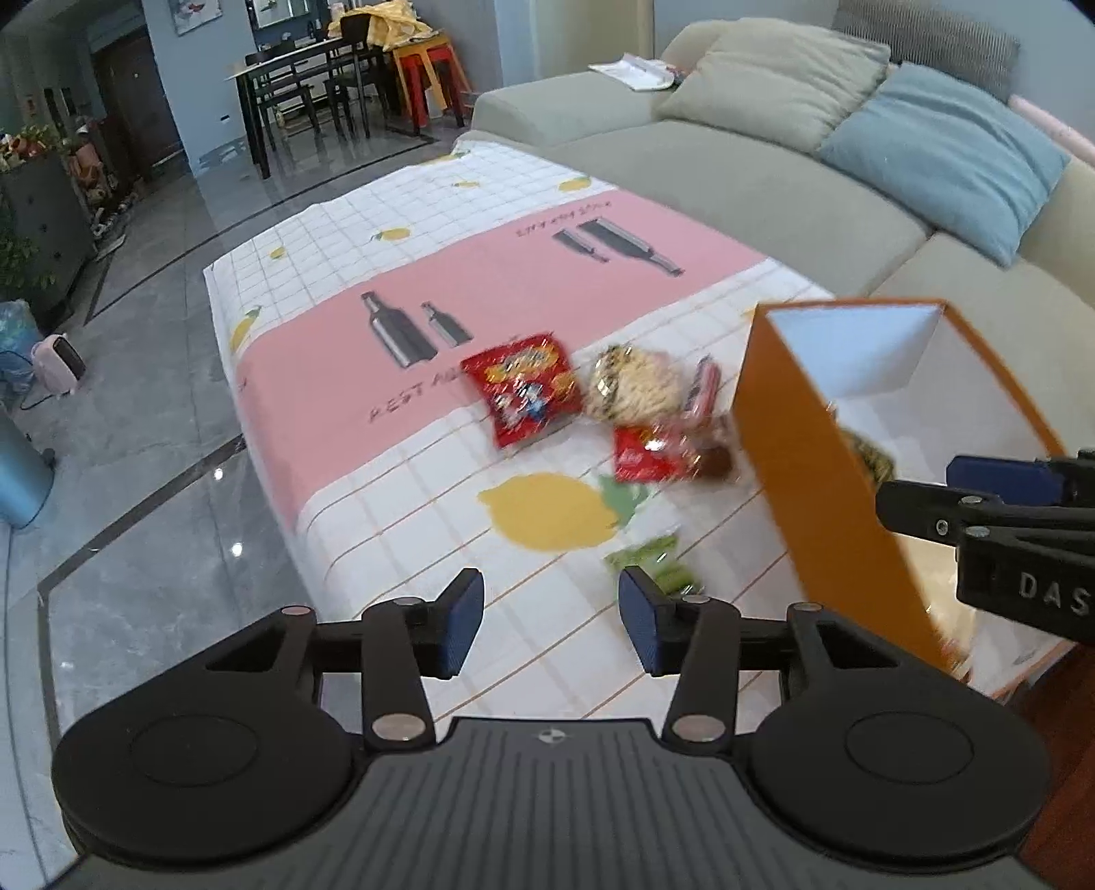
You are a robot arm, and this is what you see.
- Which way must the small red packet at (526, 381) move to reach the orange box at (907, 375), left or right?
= right
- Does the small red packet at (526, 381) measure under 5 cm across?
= no
